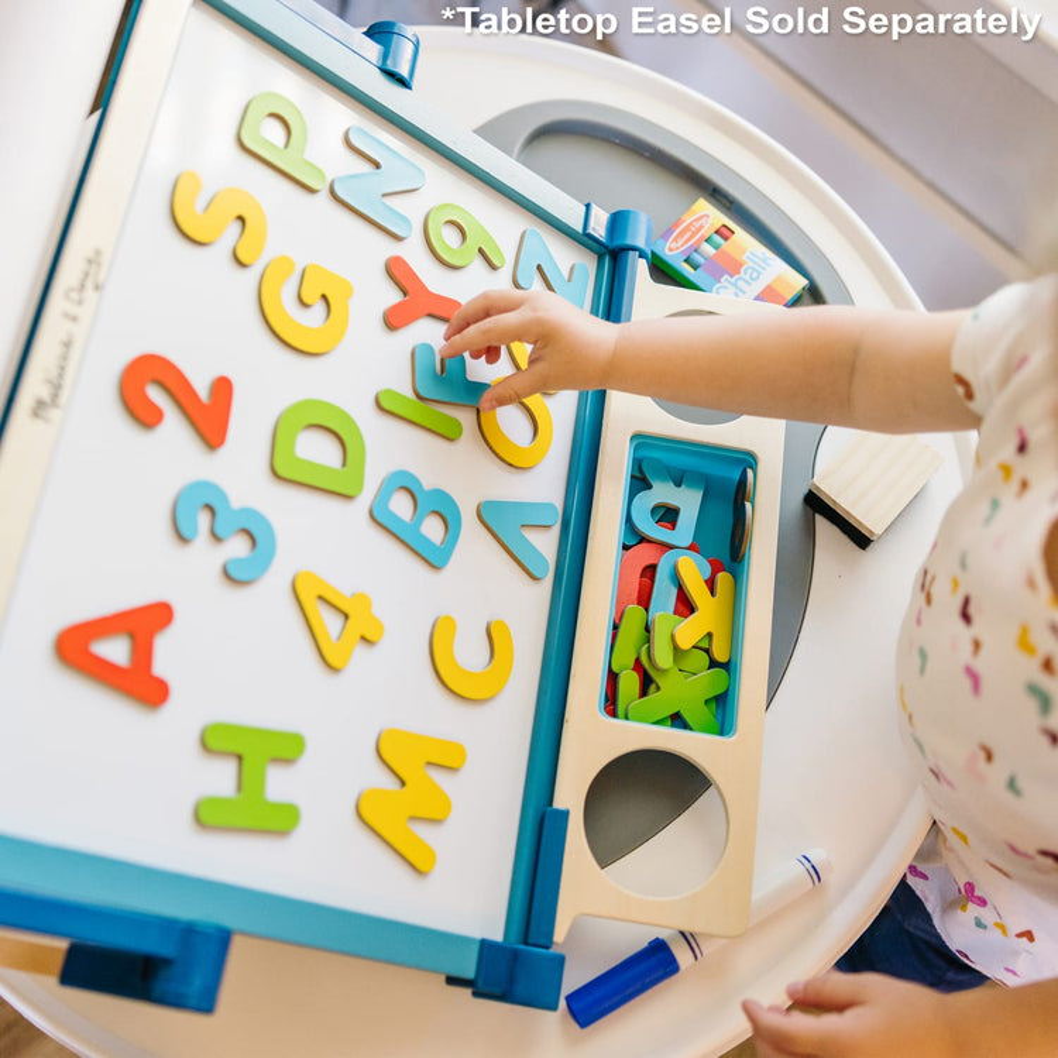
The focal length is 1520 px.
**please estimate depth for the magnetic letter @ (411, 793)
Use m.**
The camera is 0.634 m from the magnetic letter @ (411, 793).

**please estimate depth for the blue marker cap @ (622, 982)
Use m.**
The camera is 0.668 m from the blue marker cap @ (622, 982).

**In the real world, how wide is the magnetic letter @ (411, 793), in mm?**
It's about 50 mm across.

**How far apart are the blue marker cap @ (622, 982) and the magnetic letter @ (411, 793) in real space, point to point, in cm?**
approx 13.1 cm

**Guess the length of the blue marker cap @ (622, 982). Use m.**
Probably 0.052 m.

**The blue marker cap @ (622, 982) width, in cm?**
Approximately 1.6 cm.

